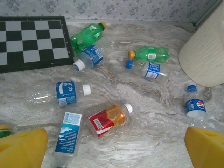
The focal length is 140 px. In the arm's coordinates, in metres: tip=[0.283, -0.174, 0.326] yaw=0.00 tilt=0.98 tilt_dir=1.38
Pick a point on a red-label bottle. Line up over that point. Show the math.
Red-label bottle: pixel (106, 120)
Going straight down, the gripper lands at: (84, 154)
Error right in the picture ≈ 0.045 m
Error up in the picture ≈ 0.075 m
Picture right, in the arm's axes = (cos(yaw), sin(yaw)) = (cos(0.00), sin(0.00)) = (1.000, 0.000)
Picture up, in the arm's axes = (-sin(yaw), cos(yaw)) = (0.000, 1.000)
Move = error right * picture right + error up * picture up = 0.045 * (1.000, 0.000) + 0.075 * (0.000, 1.000) = (0.045, 0.075) m
Target = tip + move = (0.283, -0.174) + (0.045, 0.075) = (0.328, -0.099) m
Length of the move = sqrt(0.045^2 + 0.075^2) = 0.087 m
Lined up before the move (within 0.02 m)? 0.087 >= 0.02, so no
